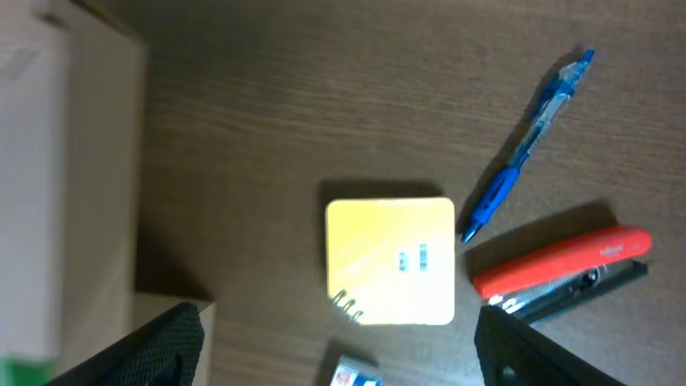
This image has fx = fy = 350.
the blue pen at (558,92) approach-axis distance ahead of gripper	15 centimeters
the blue pen offset above or below gripper aim (wrist camera)	up: 4 centimeters
lateral correction for the blue pen	right
